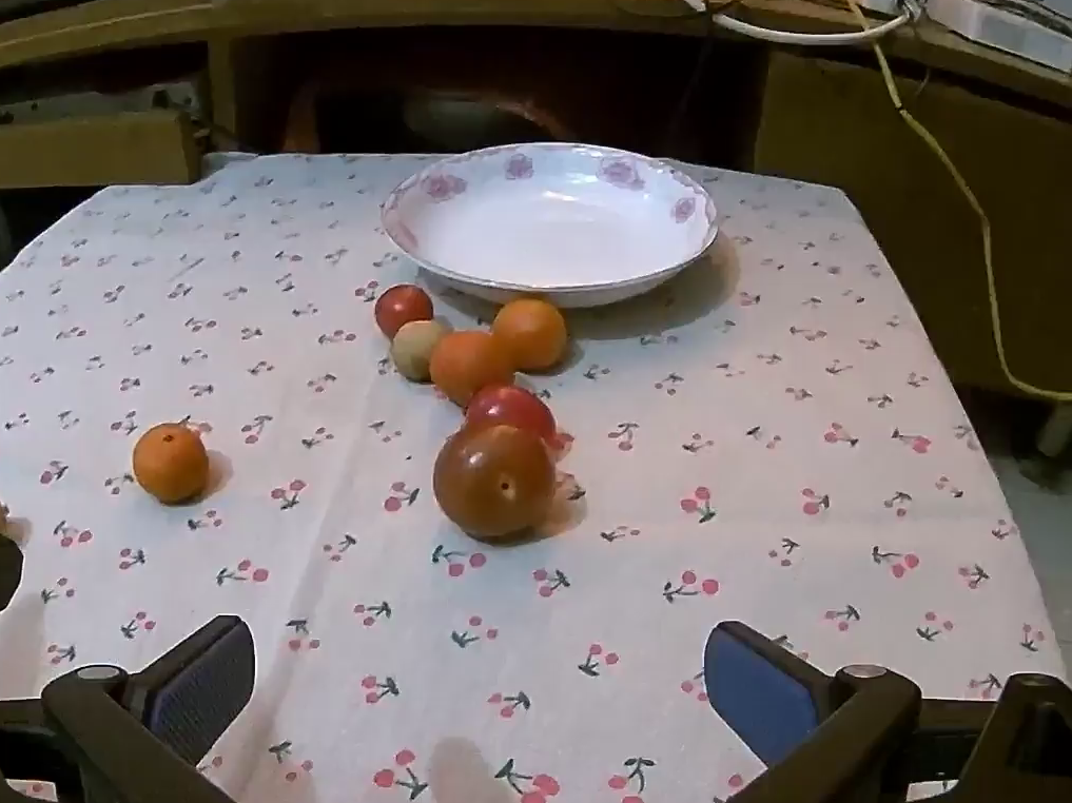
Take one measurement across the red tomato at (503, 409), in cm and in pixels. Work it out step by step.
True span ≈ 3.2 cm
Endpoints: (470, 403), (553, 418)
Apparent span = √((553 - 470)² + (418 - 403)²) = 84 px
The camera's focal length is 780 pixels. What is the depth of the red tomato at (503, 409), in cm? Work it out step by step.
Distance = focal length × true span / apparent span = 780 × 3.2 / 84 = 29.7 cm
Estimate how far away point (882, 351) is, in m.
0.36
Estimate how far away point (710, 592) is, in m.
0.25
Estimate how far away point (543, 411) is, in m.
0.30
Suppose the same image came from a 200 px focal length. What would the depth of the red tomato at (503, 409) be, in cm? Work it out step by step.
Distance = focal length × true span / apparent span = 200 × 3.2 / 84 = 7.6 cm
